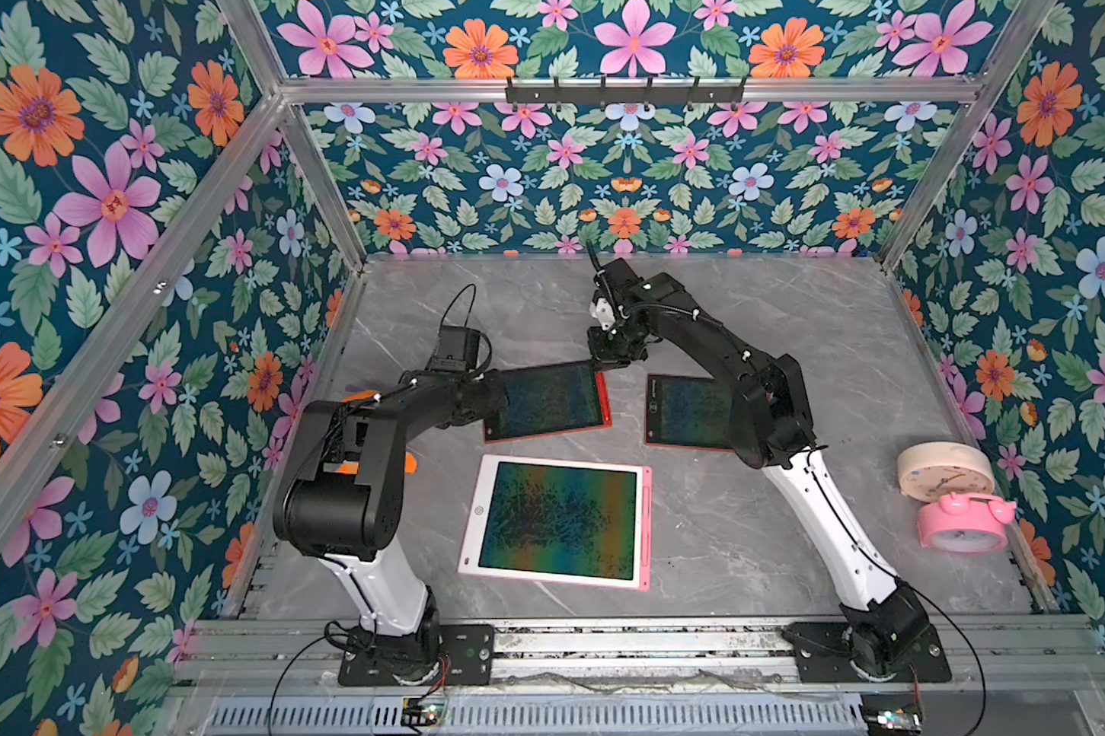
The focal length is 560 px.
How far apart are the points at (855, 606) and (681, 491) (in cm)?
29.8
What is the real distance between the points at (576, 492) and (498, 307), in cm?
41.8
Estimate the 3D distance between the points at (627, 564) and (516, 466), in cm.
23.5
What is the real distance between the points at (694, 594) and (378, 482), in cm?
52.7
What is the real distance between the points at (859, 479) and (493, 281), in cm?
78.5
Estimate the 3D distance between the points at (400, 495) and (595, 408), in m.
0.492
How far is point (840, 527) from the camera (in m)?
0.674
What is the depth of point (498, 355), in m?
1.070
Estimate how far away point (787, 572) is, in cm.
82.5
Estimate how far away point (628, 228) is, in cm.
120.9
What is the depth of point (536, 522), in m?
0.865
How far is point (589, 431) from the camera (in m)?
0.969
